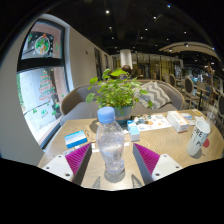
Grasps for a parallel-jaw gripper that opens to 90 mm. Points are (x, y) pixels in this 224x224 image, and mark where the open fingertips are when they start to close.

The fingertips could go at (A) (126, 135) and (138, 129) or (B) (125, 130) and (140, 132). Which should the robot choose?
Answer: A

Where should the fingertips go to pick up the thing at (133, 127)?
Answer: [[125, 133], [141, 132]]

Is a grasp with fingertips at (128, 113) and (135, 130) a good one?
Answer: No

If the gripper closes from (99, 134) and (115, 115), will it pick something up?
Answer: Yes

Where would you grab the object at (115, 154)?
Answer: [[90, 129], [125, 120]]

